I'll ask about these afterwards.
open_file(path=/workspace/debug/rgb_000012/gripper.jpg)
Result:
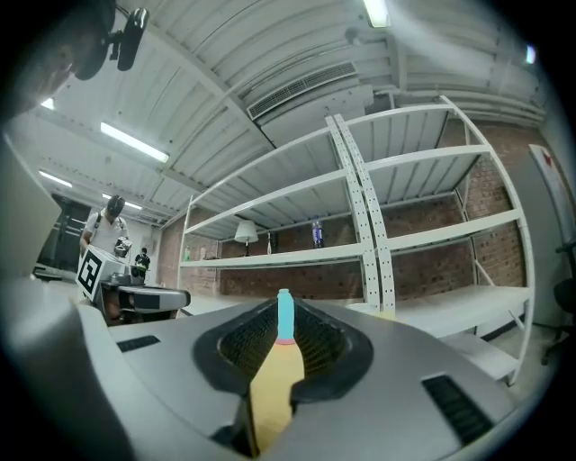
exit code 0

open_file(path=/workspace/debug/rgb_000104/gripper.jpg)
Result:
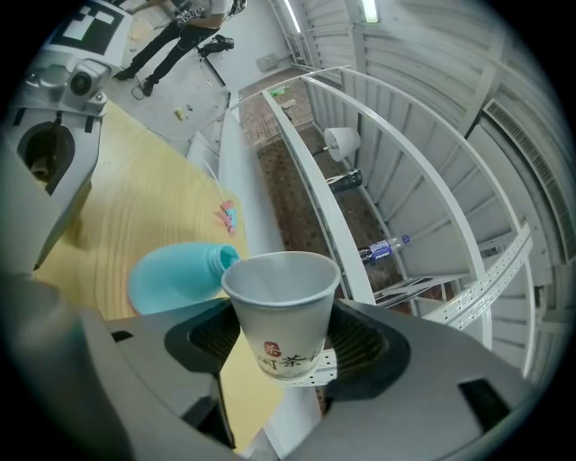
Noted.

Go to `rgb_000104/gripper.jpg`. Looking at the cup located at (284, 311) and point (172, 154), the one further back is point (172, 154).
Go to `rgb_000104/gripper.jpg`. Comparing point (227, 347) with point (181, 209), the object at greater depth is point (181, 209).
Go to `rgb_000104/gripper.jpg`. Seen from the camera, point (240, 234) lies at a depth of 1.3 feet.
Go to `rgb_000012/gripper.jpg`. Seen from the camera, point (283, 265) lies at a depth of 4.6 feet.
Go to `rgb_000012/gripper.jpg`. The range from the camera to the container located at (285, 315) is 1.0 feet.
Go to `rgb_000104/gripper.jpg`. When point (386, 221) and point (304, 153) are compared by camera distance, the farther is point (386, 221).
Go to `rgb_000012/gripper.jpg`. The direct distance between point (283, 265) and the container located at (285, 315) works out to 3.6 feet.
